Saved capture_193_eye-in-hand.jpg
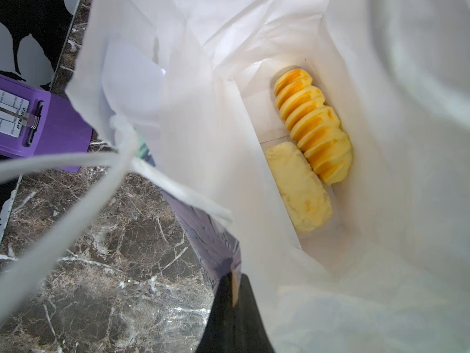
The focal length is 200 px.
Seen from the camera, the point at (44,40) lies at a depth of 13 in.
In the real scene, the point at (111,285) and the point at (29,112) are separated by 9 in, point to point.
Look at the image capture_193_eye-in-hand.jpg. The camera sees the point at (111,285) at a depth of 11 in.
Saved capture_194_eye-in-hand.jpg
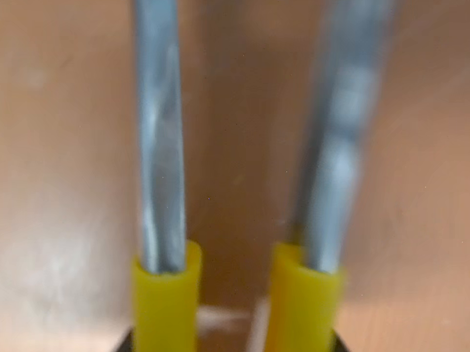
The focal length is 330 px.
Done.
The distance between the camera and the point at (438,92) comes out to 4 in.
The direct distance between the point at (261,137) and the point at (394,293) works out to 3 in.
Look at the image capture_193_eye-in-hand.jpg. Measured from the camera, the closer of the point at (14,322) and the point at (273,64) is the point at (273,64).
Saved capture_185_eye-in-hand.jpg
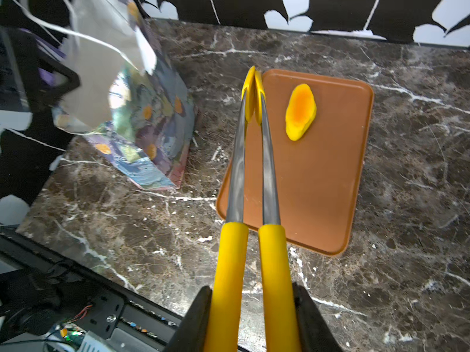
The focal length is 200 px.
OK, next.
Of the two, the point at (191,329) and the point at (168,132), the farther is the point at (168,132).
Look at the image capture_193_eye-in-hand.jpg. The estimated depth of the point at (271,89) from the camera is 10 in.
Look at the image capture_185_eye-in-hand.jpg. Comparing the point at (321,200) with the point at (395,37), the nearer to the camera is the point at (321,200).
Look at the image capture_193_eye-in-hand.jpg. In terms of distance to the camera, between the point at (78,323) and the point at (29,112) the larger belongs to the point at (78,323).
